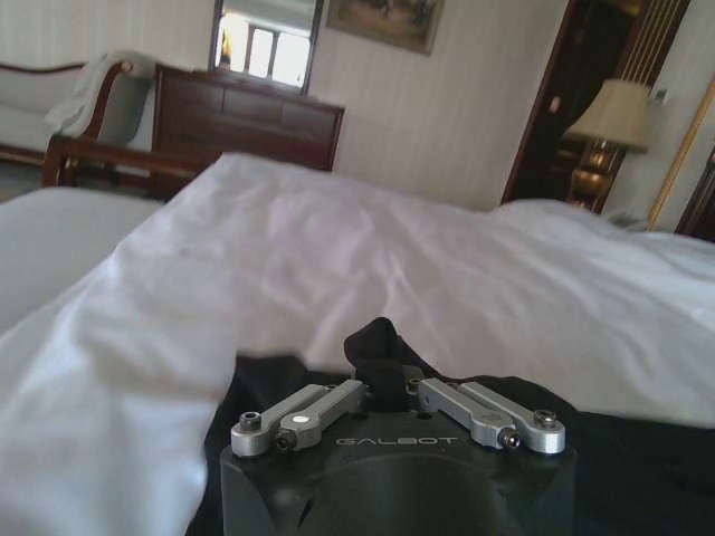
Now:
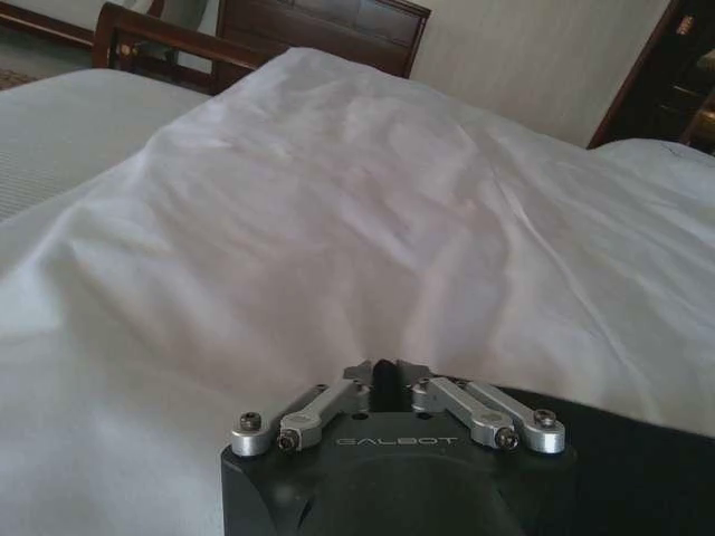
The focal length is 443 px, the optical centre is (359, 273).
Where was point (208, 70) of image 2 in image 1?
[146, 175]
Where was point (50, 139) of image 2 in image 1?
[18, 256]
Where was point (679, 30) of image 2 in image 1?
[551, 108]
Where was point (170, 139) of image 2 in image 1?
[132, 250]
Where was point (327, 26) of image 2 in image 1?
[255, 127]
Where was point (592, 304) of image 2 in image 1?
[439, 330]
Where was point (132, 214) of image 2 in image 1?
[119, 306]
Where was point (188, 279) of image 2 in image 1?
[162, 340]
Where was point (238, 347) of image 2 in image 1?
[197, 374]
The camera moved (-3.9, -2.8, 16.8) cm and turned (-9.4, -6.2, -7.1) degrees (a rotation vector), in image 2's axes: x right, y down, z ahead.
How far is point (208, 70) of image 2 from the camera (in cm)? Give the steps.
Same point in image 1: (146, 175)
Lens distortion: small
Corrected for the turn = (146, 175) rotated by (9.4, 6.2, 7.1) degrees = (211, 78)
Parallax in y = 78 - 70 = 8 px, too small to triangulate
Estimated depth ≈ 299.9 cm
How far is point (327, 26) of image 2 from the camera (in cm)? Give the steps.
Same point in image 1: (255, 127)
Lens distortion: small
Corrected for the turn = (255, 127) rotated by (9.4, 6.2, 7.1) degrees = (323, 35)
Parallax in y = 35 - 26 = 9 px, too small to triangulate
Estimated depth ≈ 251.7 cm
